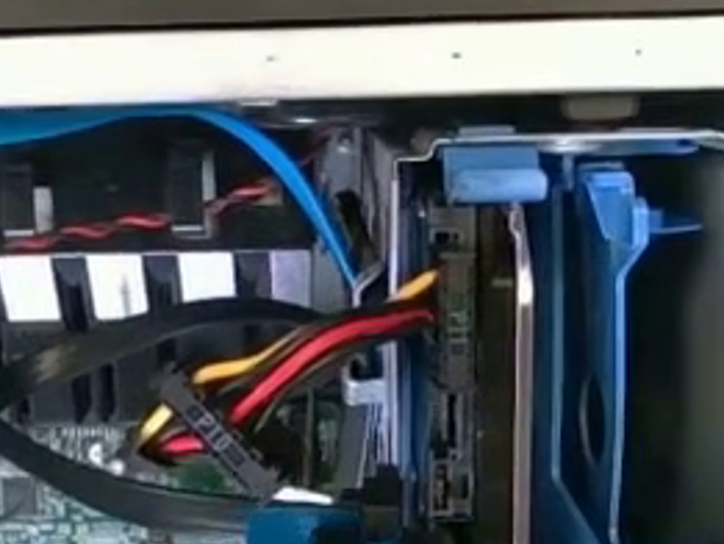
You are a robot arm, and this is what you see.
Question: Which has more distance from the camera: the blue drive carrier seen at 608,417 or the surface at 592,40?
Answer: blue drive carrier seen at 608,417

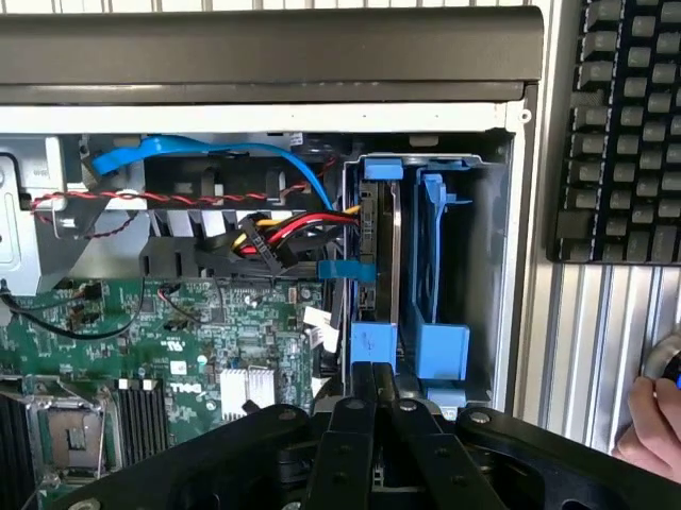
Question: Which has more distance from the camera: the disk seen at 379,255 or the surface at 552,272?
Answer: surface at 552,272

